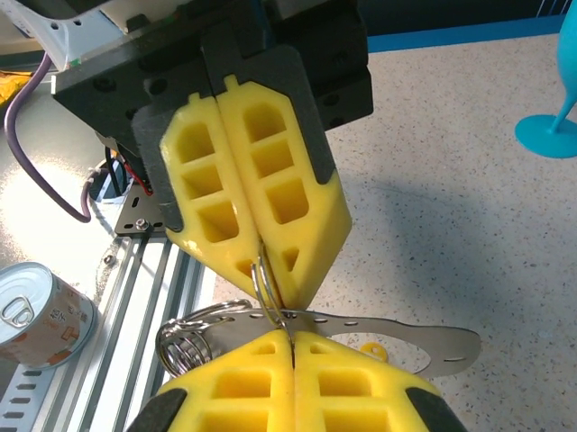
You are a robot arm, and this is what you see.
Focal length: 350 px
Along the tool axis, the can seen at (47,319) sits beyond the tool tip by 146 mm.
Aligning the TCP with the can seen at (47,319) requires a shift to the left.
